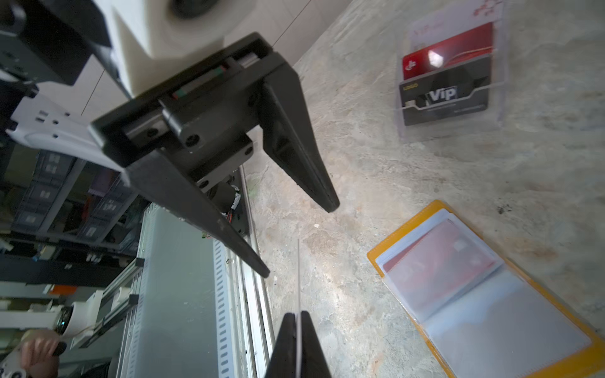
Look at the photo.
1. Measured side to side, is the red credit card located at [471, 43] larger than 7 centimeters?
no
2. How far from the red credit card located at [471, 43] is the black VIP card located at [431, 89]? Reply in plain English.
About 4.9 centimeters.
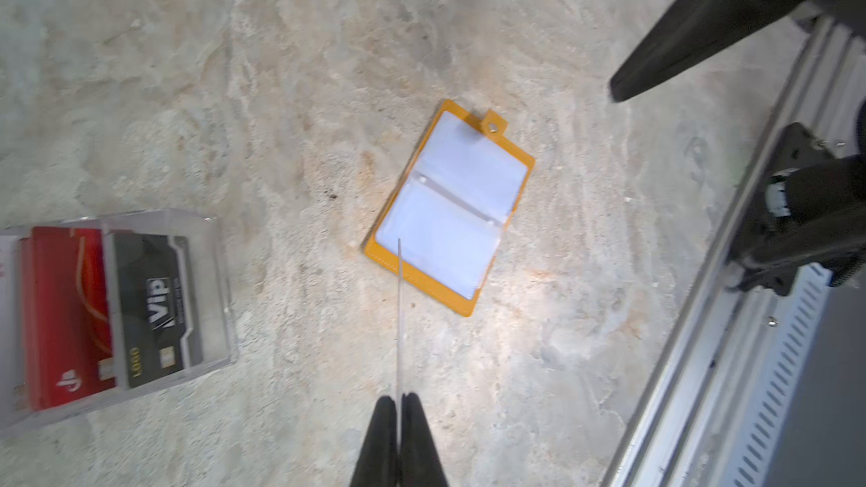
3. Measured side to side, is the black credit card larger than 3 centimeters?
yes
